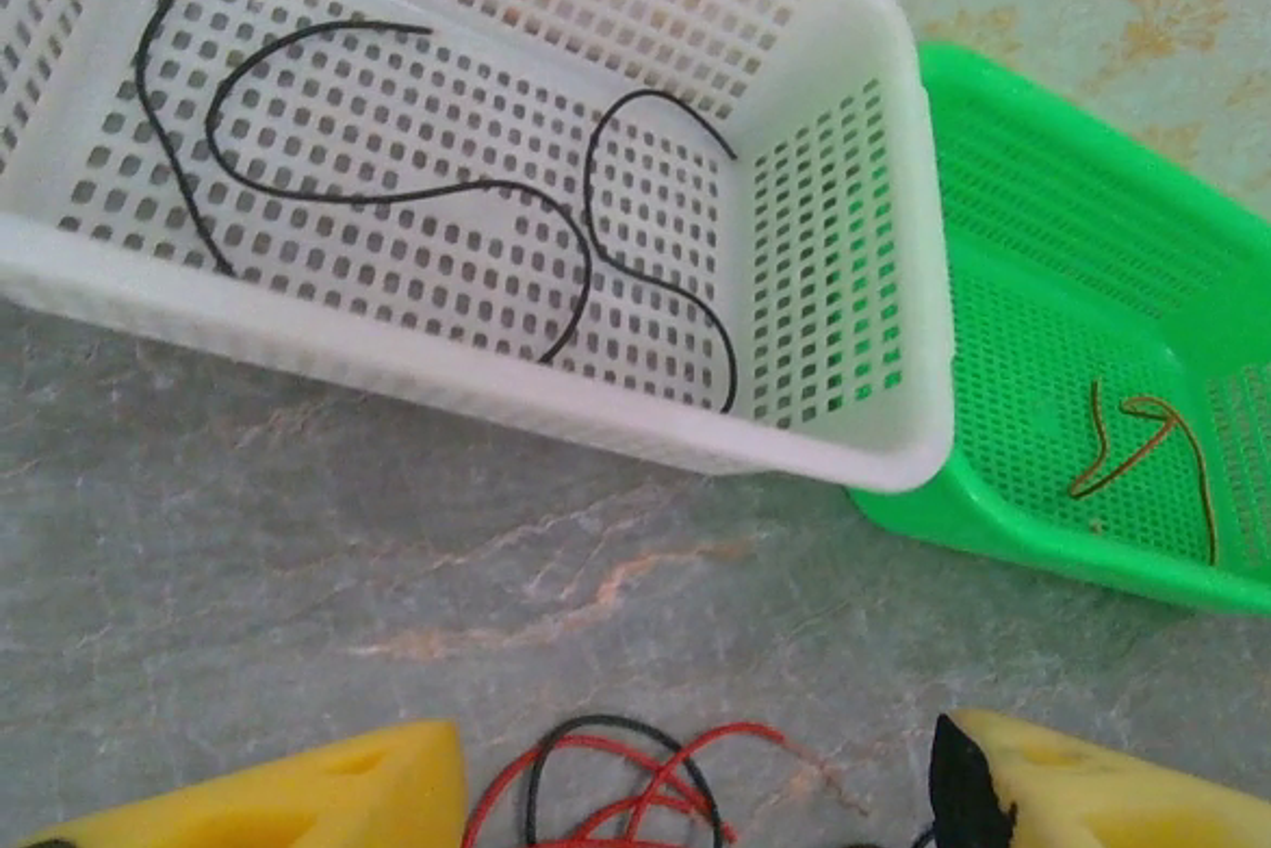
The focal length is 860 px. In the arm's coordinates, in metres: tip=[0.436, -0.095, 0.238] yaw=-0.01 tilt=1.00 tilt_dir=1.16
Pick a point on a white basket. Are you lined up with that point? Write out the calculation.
White basket: at (812, 239)
Spot straight below the gripper: (338, 813)
Error right in the image: about 0.156 m
Error up in the image: about 0.241 m
Image right, in the arm's axes = (cos(yaw), sin(yaw)) = (cos(-0.01), sin(-0.01)) = (1.000, -0.010)
Image up, in the arm's axes = (-sin(yaw), cos(yaw)) = (0.010, 1.000)
Move = error right * image right + error up * image up = 0.156 * (1.000, -0.010) + 0.241 * (0.010, 1.000) = (0.158, 0.239) m
New position = tip + move = (0.436, -0.095) + (0.158, 0.239) = (0.594, 0.144) m
Length of the move = sqrt(0.158^2 + 0.239^2) = 0.287 m
Lined up (within 0.02 m)? 0.287 >= 0.02, so no
